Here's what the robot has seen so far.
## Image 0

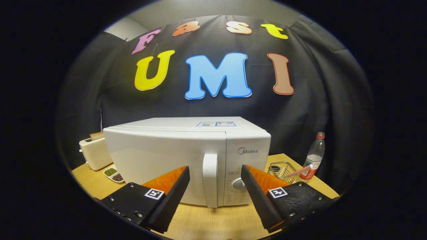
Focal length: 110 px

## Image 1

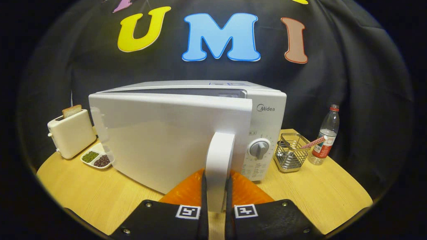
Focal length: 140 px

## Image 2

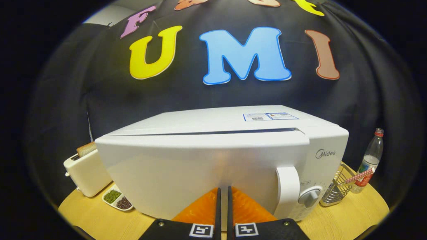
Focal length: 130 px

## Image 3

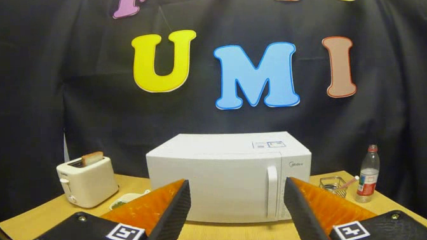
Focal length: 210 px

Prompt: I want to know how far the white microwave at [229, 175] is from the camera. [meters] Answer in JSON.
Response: {"estimate_m": 0.453}

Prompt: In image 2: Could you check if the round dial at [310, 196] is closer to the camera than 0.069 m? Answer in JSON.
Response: {"estimate": false}

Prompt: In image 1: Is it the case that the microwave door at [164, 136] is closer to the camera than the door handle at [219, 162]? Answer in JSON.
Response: {"estimate": false}

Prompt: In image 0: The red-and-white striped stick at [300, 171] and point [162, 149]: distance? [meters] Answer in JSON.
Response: {"estimate_m": 0.317}

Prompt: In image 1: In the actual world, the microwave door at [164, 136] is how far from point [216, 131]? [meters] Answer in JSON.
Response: {"estimate_m": 0.061}

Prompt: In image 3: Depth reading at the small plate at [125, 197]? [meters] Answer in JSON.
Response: {"estimate_m": 0.642}

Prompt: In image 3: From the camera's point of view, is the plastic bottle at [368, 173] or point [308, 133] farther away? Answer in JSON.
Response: {"estimate": "point [308, 133]"}

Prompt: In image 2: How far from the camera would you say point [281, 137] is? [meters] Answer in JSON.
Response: {"estimate_m": 0.114}

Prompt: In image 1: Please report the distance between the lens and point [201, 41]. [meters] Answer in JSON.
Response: {"estimate_m": 0.503}

